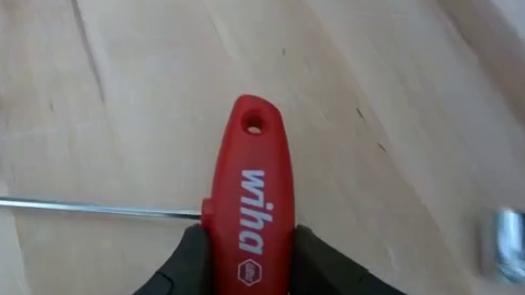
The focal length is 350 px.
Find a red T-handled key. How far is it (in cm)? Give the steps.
Position in the image: (249, 205)
Edges: (204, 227), (294, 227)
Size in pixels = 294 - 204 = 90 px
True size ≈ 2.5 cm
Distance from the camera = focal length × true size / size in pixels = 350 × 2.5 / 90 = 9.7 cm
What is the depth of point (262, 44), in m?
0.138
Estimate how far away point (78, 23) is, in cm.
12.9
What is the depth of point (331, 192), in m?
0.122
